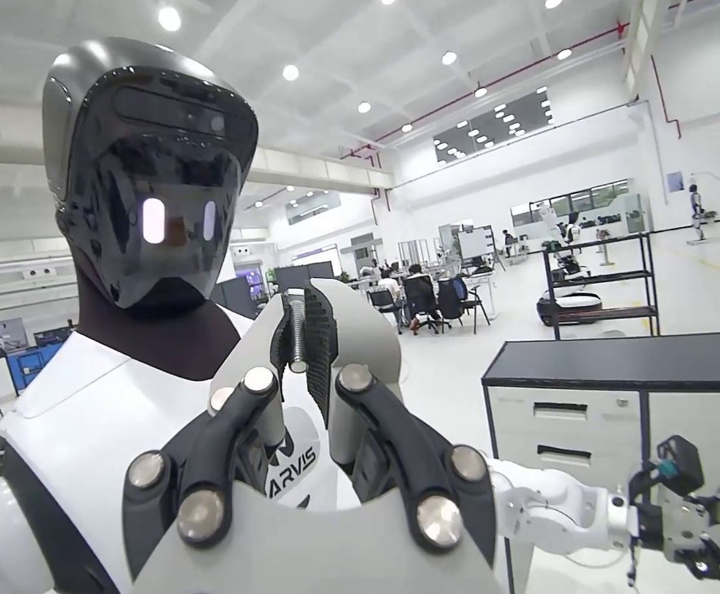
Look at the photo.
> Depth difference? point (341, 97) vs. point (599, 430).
about 4.67 metres
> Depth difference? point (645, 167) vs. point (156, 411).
about 5.15 metres
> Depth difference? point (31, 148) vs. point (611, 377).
about 2.37 metres
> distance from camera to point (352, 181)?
about 7.33 metres
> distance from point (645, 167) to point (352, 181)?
about 5.36 metres
